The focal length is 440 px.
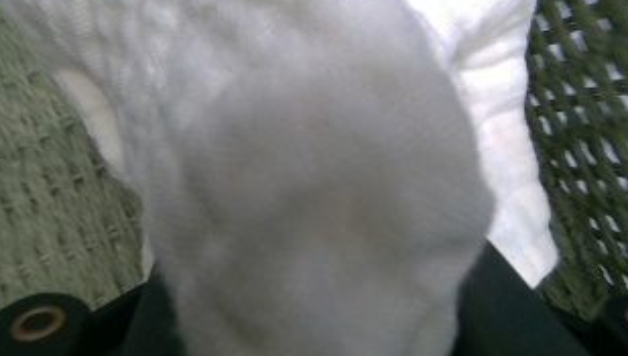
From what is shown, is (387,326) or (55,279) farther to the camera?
(55,279)

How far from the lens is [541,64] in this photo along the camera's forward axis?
0.167m

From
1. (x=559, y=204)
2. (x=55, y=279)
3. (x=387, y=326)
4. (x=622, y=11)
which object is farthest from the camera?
(x=559, y=204)

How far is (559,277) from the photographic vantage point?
189 millimetres

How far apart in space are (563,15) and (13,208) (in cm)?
20.5

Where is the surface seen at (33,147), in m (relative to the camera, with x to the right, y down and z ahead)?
(-0.108, -0.012, 0.159)

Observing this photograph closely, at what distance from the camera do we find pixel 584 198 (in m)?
0.177

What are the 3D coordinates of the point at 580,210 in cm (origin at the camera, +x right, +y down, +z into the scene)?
(10.3, 1.3, 18.2)

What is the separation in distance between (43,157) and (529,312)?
0.544ft

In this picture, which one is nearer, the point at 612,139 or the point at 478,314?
the point at 478,314

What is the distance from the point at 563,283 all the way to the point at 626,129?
0.071m

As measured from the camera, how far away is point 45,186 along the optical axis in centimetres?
15.9

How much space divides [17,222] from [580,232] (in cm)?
22.1

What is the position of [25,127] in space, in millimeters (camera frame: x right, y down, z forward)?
(-111, -20, 159)

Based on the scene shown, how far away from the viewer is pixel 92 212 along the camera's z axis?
6.36 inches

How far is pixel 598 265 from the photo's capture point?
0.185 m

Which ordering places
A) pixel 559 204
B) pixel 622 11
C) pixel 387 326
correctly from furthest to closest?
pixel 559 204
pixel 622 11
pixel 387 326

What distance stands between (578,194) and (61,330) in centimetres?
18.2

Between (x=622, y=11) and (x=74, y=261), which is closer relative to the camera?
(x=622, y=11)

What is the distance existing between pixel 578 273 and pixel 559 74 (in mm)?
83

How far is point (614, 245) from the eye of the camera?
0.173 m

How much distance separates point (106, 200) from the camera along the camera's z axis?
16.3cm

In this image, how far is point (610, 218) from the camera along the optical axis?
171mm
